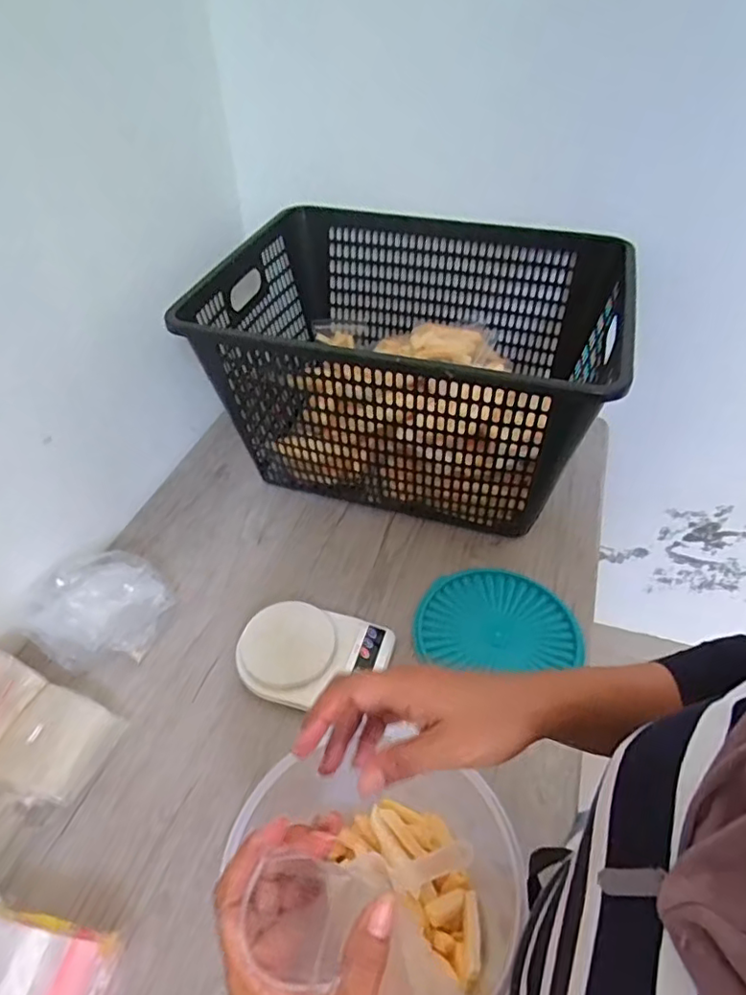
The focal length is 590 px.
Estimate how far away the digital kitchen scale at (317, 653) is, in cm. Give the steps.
Endpoints: (234, 654), (392, 654)
Real span ≈ 19.4 cm
Span in the image = 392 - 234 = 158 px
Distance = focal length * real span / span in the image = 590 * 19.4 / 158 = 72.4 cm
